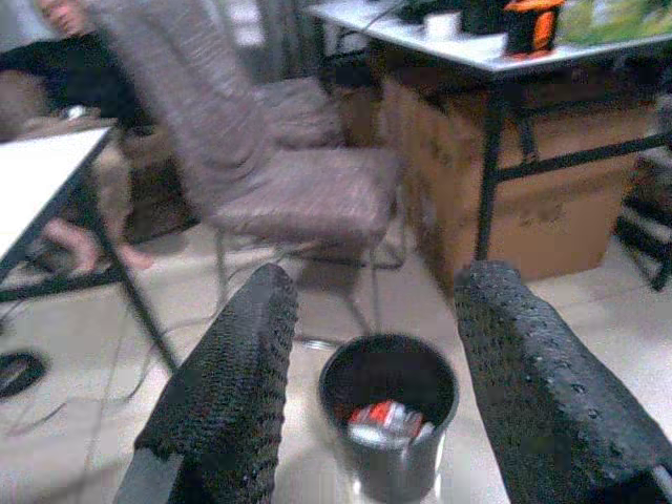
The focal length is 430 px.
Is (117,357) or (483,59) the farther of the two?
(117,357)

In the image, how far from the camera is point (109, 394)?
106.0cm

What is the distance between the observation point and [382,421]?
85.6 cm

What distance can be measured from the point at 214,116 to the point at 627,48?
815 mm

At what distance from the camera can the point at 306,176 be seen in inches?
41.02

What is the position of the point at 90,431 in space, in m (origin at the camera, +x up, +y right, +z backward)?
(-0.413, -0.581, -0.986)

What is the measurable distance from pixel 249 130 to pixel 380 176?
1.177 ft

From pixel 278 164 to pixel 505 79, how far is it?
60.6 centimetres

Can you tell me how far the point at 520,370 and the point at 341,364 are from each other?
79.1cm

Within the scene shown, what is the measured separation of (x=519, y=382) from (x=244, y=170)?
1037 millimetres

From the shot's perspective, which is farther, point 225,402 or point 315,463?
point 315,463

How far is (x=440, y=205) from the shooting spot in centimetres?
114.7

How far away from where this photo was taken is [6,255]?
385mm

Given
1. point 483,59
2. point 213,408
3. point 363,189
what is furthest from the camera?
point 363,189

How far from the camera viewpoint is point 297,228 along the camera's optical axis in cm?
92.0

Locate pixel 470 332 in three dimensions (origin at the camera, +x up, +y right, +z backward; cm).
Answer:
(-1.7, 2.8, -9.1)

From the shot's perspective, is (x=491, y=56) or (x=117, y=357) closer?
(x=491, y=56)

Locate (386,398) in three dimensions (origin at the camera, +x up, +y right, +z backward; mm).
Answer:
(-307, 98, -903)

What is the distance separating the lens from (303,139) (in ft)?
4.214

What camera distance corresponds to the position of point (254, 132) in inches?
43.41

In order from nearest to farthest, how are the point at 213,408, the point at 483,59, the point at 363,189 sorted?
the point at 213,408, the point at 483,59, the point at 363,189

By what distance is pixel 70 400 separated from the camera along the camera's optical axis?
1058mm

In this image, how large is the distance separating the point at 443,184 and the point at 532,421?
1083 millimetres
